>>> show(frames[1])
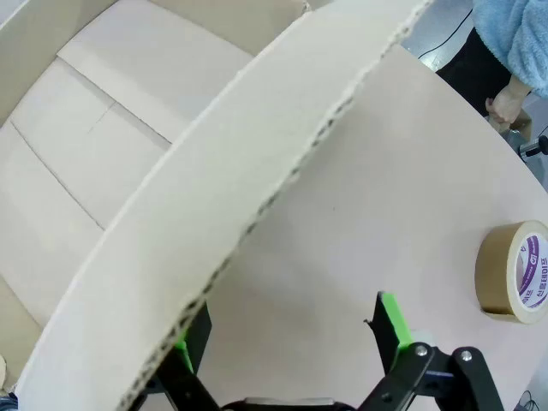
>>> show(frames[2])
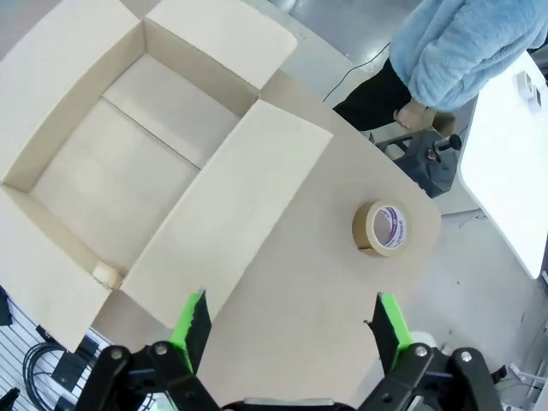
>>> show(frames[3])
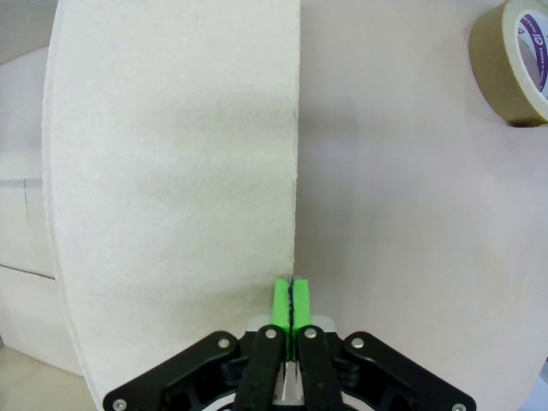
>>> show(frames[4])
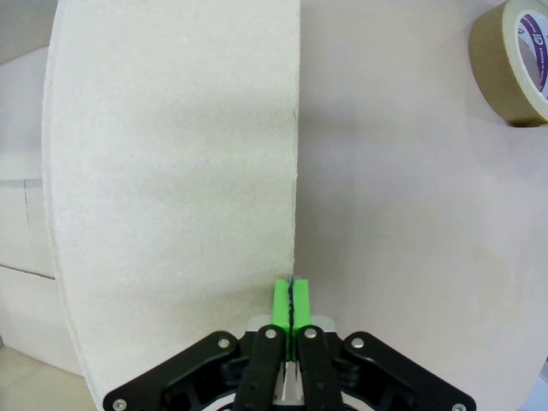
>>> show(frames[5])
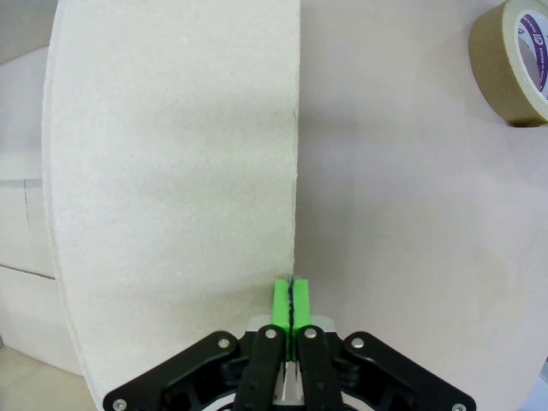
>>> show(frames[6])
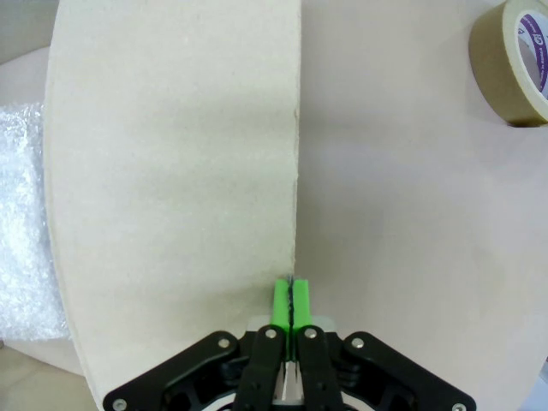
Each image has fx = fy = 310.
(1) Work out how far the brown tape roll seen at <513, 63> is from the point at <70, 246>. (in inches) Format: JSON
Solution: {"answer_in": 11.4}
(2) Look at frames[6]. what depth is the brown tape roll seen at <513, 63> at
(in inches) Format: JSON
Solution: {"answer_in": 5.8}
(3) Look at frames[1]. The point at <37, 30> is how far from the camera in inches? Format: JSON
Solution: {"answer_in": 8.3}
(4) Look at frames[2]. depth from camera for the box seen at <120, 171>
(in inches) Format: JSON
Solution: {"answer_in": 18.4}
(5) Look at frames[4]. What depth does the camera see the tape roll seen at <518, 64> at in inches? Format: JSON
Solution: {"answer_in": 5.8}
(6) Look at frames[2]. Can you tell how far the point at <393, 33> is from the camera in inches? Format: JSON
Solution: {"answer_in": 73.3}
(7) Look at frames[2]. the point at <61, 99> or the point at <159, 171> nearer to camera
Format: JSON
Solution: {"answer": "point at <61, 99>"}
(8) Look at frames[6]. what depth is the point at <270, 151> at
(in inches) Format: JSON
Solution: {"answer_in": 5.0}
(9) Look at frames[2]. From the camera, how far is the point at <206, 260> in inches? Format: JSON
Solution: {"answer_in": 15.4}
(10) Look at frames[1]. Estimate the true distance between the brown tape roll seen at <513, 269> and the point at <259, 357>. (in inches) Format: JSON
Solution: {"answer_in": 9.9}
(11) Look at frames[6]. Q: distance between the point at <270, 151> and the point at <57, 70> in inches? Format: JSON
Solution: {"answer_in": 4.2}
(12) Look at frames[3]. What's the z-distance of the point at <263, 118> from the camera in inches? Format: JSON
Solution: {"answer_in": 4.9}
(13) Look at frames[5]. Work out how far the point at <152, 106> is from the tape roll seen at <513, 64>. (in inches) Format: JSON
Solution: {"answer_in": 9.0}
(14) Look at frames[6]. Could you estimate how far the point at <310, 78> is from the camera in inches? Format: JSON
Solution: {"answer_in": 8.0}
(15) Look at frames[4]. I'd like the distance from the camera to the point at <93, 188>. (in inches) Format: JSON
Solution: {"answer_in": 4.6}
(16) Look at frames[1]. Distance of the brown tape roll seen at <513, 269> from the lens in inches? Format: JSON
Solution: {"answer_in": 8.9}
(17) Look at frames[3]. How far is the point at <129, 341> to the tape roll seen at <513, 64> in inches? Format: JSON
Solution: {"answer_in": 11.7}
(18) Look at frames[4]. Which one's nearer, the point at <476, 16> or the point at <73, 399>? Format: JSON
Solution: {"answer": "point at <476, 16>"}
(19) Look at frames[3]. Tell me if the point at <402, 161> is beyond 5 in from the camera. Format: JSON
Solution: {"answer": true}
